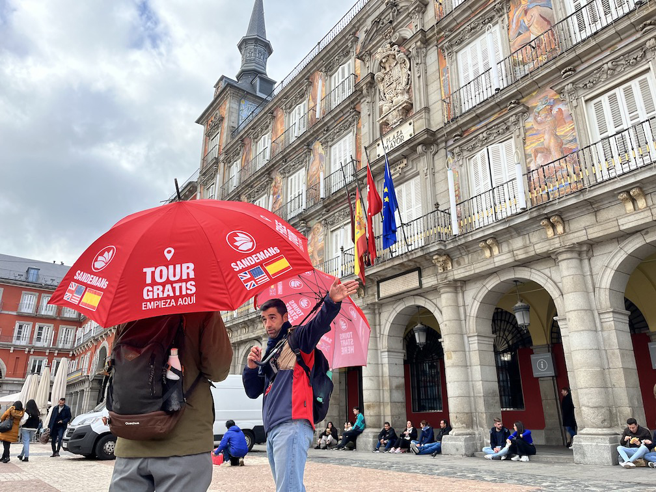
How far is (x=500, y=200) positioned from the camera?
12727 millimetres

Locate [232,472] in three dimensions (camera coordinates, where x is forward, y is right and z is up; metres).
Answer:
(9.00, -1.77, -4.20)

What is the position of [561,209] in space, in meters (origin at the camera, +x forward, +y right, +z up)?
(10.71, 5.16, 0.81)

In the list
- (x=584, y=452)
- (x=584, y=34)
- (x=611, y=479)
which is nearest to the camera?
(x=611, y=479)

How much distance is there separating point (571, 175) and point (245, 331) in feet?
52.6

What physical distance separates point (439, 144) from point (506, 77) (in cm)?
266

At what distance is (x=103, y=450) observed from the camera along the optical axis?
12.0 metres

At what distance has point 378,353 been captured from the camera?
15297 mm

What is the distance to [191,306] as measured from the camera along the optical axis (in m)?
2.46

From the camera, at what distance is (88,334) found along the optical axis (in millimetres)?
45406

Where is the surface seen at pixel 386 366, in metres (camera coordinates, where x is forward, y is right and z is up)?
(14.94, 1.81, -3.71)

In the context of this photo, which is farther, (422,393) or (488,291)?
(422,393)

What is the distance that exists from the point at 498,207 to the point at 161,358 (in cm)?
1178

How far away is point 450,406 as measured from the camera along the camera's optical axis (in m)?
12.4

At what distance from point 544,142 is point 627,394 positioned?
20.1ft

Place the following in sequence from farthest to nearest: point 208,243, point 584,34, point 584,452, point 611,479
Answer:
point 584,34 > point 584,452 > point 611,479 > point 208,243

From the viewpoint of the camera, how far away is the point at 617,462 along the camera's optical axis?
9031mm

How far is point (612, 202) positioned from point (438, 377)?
955 centimetres

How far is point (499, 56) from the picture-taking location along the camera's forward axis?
1395cm

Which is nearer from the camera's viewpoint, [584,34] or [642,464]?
[642,464]

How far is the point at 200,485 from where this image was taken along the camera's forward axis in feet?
7.70

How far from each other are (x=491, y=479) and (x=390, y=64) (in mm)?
14311
